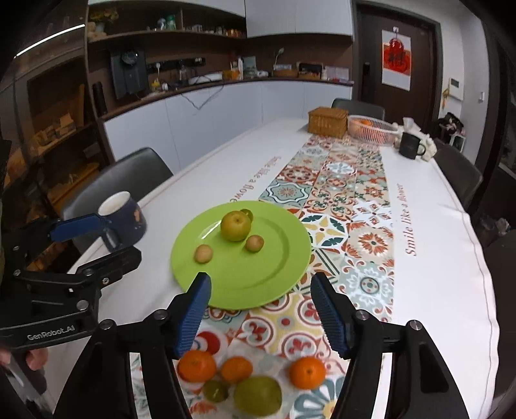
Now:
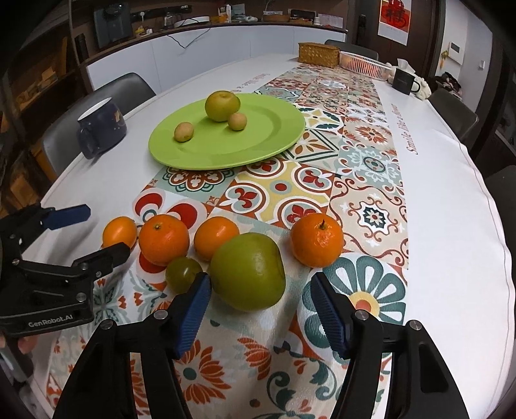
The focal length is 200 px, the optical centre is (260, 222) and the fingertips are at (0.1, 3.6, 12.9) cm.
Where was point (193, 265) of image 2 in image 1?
[221, 386]
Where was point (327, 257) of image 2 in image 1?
[313, 384]
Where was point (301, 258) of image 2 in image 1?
[294, 385]
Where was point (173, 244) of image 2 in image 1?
[206, 372]
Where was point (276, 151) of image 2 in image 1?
[283, 292]
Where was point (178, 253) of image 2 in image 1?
[210, 376]
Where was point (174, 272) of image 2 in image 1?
[208, 390]
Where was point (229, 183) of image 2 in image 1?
[244, 317]
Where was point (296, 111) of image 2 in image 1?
[304, 228]
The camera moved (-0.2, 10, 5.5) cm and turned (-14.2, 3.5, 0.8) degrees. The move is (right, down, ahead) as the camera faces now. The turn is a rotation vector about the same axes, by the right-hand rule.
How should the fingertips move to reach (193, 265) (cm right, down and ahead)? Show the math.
Match in image 1: (221, 386)
Lens distortion: too large to triangulate
Depth ≈ 12.8 cm
Right of the camera ≈ -4.6 cm
Down from the camera ≈ 3.0 cm
From the fingertips = (right, down, depth) - fingertips = (-4.6, 3.0, 12.8) - (0.1, 3.6, 12.9) = (-4.7, -0.6, -0.1) cm
Between the fingers? maybe
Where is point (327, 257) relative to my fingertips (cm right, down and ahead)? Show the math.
Match in image 1: (313, 384)
Lens distortion: too large to triangulate
Depth ≈ 12.7 cm
Right of the camera ≈ 4.5 cm
Down from the camera ≈ 2.4 cm
From the fingertips = (right, down, depth) - fingertips = (4.5, 2.4, 12.7) - (0.1, 3.6, 12.9) = (4.4, -1.2, -0.2) cm
Between the fingers? maybe
